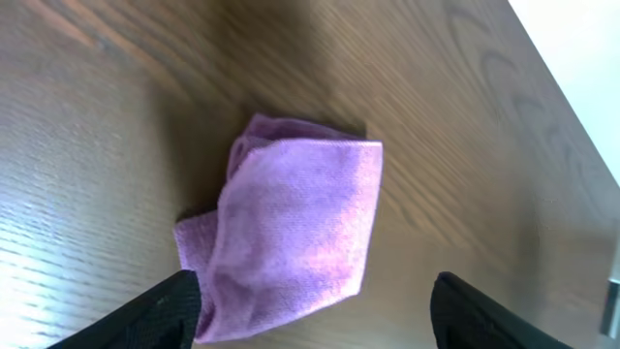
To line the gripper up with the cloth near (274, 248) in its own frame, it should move 26 millimetres to the left and 72 millimetres down.
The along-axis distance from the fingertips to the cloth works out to 106 millimetres.
